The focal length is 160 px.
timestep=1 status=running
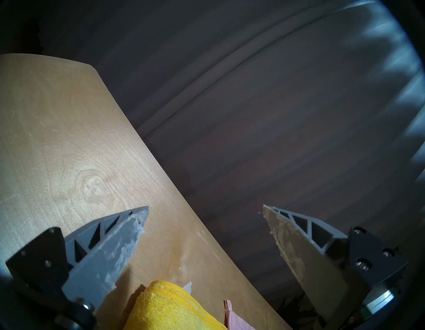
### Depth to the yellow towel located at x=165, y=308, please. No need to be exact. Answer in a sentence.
Its depth is about 15 cm.

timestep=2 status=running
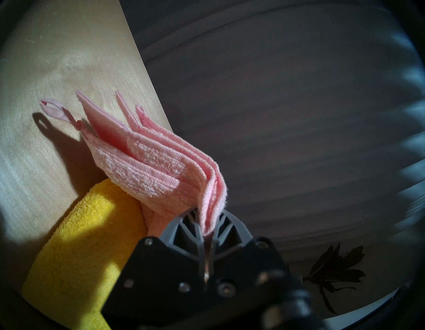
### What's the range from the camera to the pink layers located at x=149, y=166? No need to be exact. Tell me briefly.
Looks like 14 cm.

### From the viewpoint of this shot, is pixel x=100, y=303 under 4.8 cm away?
nope

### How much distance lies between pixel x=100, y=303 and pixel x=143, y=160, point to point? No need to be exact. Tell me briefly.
~13 cm

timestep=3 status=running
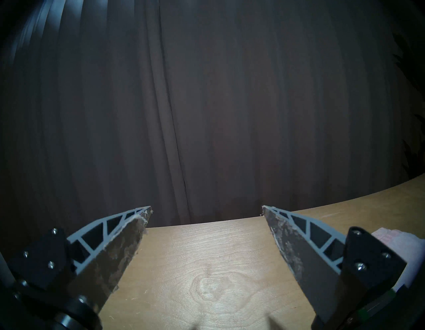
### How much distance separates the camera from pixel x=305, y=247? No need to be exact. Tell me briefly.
About 7 cm from the camera.

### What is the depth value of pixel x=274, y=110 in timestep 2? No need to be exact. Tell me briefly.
About 81 cm from the camera.

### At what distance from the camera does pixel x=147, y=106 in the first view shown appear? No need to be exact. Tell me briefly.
Close to 89 cm.

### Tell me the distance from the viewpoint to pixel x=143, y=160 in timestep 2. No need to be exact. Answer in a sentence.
Pixel x=143, y=160 in timestep 2 sits about 14 cm away.

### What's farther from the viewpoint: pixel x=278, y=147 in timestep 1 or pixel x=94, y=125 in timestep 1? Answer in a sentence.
Pixel x=278, y=147 in timestep 1 is the more distant one.

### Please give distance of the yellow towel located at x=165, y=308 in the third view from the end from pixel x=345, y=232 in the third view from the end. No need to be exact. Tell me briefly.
Looks like 124 cm.

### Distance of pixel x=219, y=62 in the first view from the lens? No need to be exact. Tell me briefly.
About 78 cm from the camera.

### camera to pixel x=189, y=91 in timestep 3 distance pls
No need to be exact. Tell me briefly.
About 86 cm from the camera.

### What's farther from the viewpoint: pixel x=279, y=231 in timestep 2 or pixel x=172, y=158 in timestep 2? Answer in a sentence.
I'd go with pixel x=279, y=231 in timestep 2.

